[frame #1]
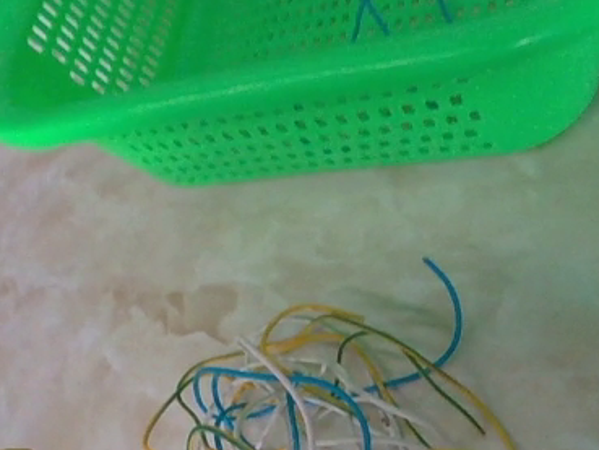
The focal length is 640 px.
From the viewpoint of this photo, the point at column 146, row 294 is 0.300 m away.
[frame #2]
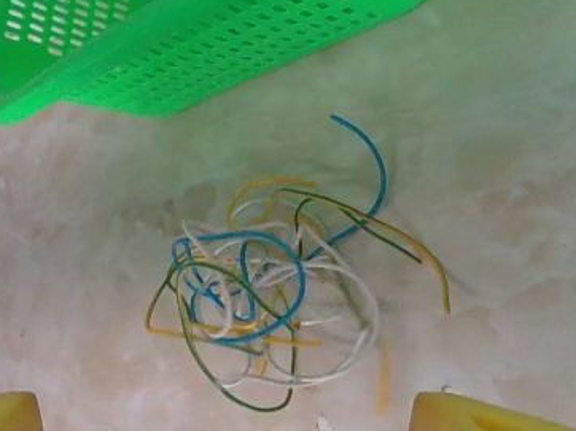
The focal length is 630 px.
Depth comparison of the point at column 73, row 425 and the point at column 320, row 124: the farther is the point at column 73, row 425.
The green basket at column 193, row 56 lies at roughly 0.255 m from the camera.
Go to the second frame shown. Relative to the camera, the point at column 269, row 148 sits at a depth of 0.290 m.
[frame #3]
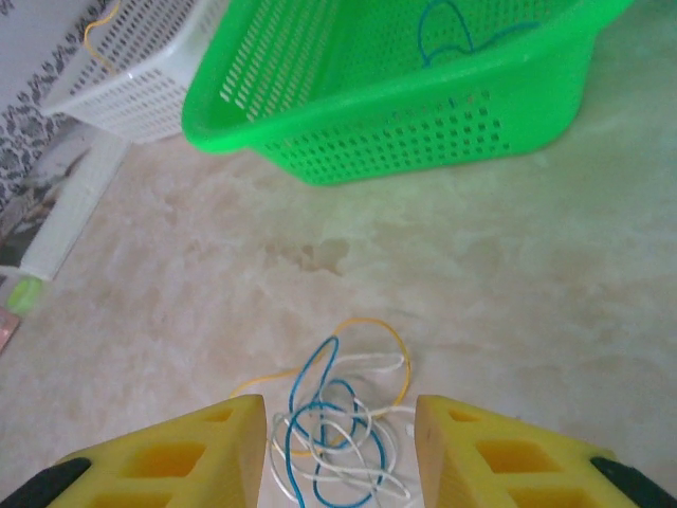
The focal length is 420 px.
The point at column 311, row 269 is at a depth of 0.285 m.
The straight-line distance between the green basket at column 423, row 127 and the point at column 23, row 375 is 0.453 m.
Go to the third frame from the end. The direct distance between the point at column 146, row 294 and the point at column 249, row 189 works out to 0.070 m.
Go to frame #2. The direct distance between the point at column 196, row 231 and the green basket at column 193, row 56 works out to 0.090 m.
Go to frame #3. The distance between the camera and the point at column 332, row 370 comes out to 0.239 m.
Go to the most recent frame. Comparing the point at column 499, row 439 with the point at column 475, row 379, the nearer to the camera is the point at column 499, row 439.
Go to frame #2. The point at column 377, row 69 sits 0.263 m from the camera.
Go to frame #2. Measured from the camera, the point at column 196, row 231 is 0.306 m away.
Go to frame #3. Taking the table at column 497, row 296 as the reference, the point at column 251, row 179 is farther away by 0.162 m.
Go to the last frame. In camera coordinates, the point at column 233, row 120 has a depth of 0.294 m.
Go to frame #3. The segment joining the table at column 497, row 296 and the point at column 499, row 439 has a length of 0.150 m.
